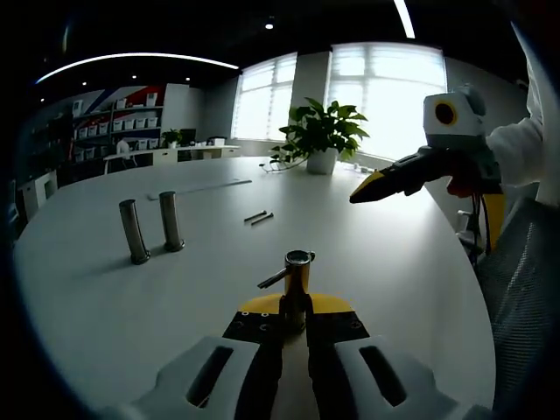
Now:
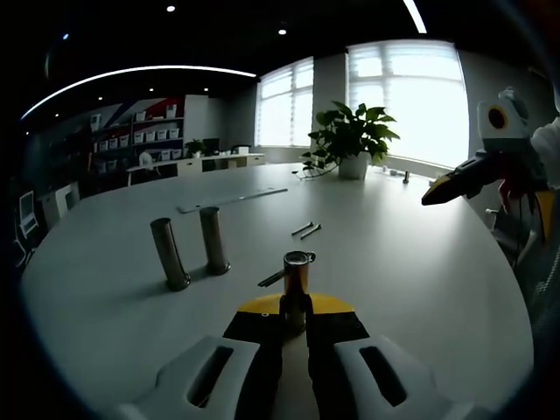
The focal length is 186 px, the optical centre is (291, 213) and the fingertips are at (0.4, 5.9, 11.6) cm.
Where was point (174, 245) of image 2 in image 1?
[137, 223]
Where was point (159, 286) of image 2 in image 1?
[124, 261]
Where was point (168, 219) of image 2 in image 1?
[133, 200]
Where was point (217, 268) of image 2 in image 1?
[173, 245]
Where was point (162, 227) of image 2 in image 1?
[128, 207]
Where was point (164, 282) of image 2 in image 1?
[128, 257]
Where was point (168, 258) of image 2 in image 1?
[132, 235]
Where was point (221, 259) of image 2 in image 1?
[177, 238]
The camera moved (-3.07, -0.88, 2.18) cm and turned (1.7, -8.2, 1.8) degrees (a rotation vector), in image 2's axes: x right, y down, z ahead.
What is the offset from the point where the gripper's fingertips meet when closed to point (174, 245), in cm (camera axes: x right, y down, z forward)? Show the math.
Same point in image 1: (137, 223)
Lens distortion: too large to triangulate
Depth ≈ 13.3 cm
Right of the camera ≈ -9.9 cm
Down from the camera ≈ 2.7 cm
Offset = (right, down, depth) - fingertips = (-9.9, 2.7, 13.3) - (0.4, 5.9, 11.6) = (-10.3, -3.2, 1.7) cm
Between the fingers? no
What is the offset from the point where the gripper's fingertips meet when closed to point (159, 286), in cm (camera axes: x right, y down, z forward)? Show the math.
Same point in image 1: (124, 261)
Lens distortion: large, but it has little effect on this depth
Without the rotation = (124, 261) rotated by (-1.7, 8.2, -1.8) degrees = (167, 266)
Parallax in y = 266 - 286 = -20 px
Pixels from centre = 266 - 213 = 53 px
Depth = (focal length * move down - pixels from centre * move ahead) / parallax = (186 * (-0.88) - 53 * 2.18) / (-20) = (-163.68 - 115.54) / (-20) = -279.22 / (-20) = 14.0 cm
Right of the camera ≈ -13.1 cm
Down from the camera ≈ 7.3 cm
Offset = (right, down, depth) - fingertips = (-13.1, 7.3, 14.0) - (0.4, 5.9, 11.6) = (-13.5, 1.4, 2.4) cm
Between the fingers? no
